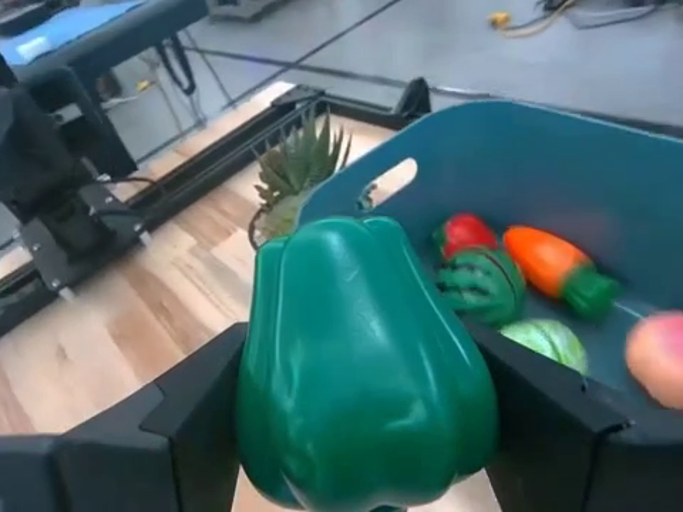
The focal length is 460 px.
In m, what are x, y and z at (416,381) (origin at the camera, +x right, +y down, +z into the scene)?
(0.011, 0.019, 0.069)

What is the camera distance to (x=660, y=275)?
30.2cm

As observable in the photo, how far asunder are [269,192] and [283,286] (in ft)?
1.125

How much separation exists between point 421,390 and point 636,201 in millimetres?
282

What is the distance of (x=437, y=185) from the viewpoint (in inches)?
14.30

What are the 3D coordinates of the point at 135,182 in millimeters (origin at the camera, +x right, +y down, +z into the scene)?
(-287, -102, 625)

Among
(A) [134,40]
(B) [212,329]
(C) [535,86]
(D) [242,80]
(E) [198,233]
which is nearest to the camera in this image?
(B) [212,329]

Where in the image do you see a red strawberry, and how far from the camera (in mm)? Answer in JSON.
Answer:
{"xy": [466, 233], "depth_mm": 360}

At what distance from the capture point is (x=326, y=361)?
0.231 feet

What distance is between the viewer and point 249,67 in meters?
3.354

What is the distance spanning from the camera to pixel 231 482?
8.7cm

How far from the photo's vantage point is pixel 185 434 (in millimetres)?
63

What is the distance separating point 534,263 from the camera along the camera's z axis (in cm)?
33.8

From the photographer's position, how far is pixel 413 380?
6.9cm

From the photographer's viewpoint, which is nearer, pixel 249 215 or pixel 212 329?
pixel 212 329

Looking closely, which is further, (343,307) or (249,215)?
(249,215)

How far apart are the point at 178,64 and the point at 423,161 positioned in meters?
1.169

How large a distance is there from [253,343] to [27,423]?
0.420 m

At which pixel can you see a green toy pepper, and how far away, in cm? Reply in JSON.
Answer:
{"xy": [366, 361], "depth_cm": 7.0}
